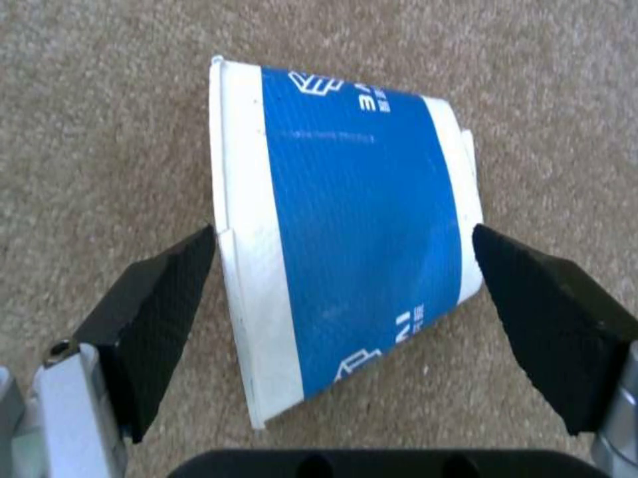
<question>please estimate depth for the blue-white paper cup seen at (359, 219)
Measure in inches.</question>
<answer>4.7 inches</answer>
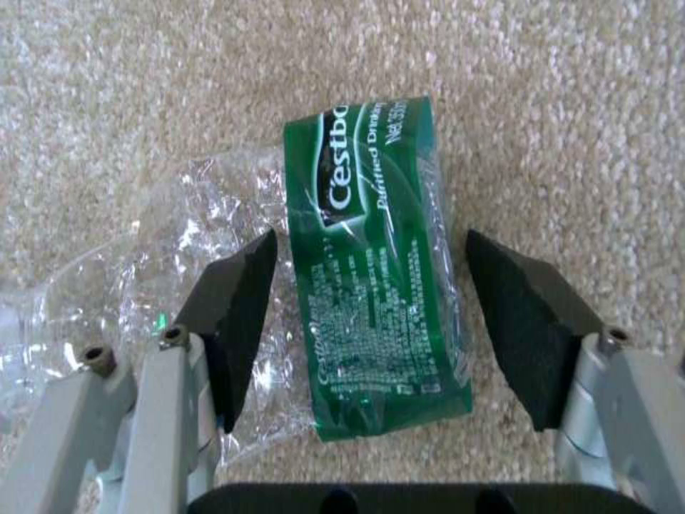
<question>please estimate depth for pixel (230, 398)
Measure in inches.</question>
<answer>3.5 inches</answer>
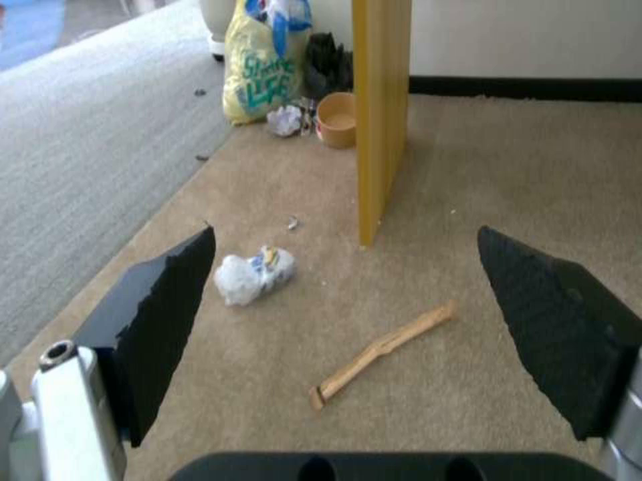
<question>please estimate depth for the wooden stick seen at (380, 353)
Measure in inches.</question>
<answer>19.8 inches</answer>
